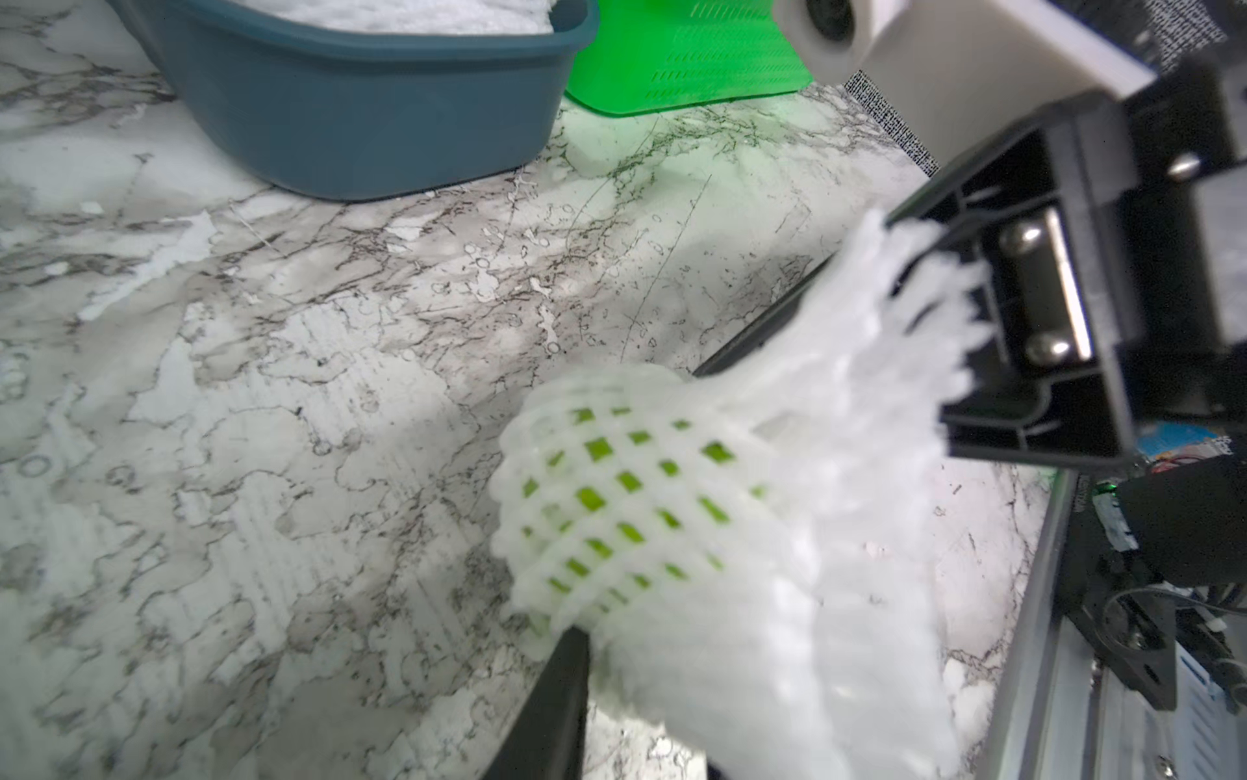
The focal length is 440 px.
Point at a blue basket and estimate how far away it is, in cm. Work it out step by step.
Position in the image: (344, 115)
Edges: (354, 33), (354, 199)
Span in the image = 199 − 33 = 166 px
Real span ≈ 5.7 cm
Depth = focal length × real span ÷ span in the image = 440 × 5.7 ÷ 166 = 15.1 cm
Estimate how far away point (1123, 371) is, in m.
0.080
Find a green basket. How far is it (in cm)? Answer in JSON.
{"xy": [673, 52], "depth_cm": 24.0}
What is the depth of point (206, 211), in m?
0.147
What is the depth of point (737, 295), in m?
0.244
